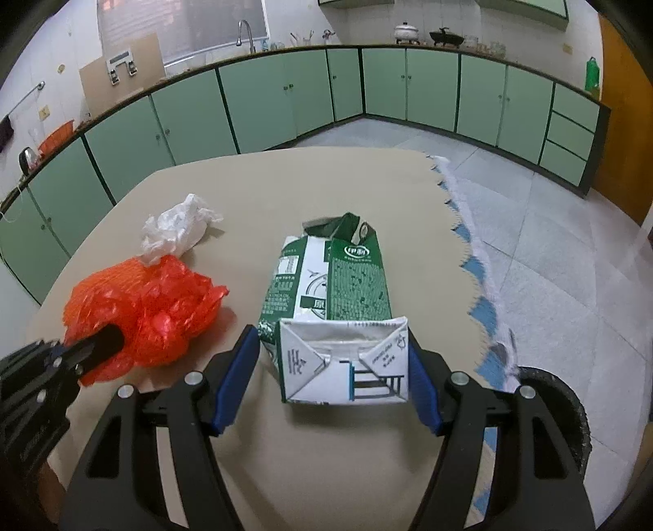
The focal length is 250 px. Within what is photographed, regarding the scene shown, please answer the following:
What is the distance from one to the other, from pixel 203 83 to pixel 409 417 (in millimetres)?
1667

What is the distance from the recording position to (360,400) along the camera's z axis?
0.292 feet

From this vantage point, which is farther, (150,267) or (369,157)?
(369,157)

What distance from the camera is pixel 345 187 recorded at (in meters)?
0.25

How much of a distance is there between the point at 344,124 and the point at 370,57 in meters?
0.72

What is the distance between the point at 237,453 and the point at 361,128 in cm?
218.7

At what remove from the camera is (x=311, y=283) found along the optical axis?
135mm

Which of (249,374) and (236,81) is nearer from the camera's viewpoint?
(249,374)

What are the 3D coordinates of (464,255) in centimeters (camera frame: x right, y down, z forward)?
(10.0, -0.9, 16.5)

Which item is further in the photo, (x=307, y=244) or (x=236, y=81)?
(x=236, y=81)

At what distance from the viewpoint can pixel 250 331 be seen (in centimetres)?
10.9

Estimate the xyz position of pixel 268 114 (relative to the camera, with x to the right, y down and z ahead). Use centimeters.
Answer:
(-41.4, -105.5, 145.8)

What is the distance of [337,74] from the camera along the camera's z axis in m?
1.63

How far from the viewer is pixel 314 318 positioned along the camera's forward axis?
119 mm

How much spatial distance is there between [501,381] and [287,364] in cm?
11.5

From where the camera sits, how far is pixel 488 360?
113 mm

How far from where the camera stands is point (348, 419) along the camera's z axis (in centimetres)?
10.9
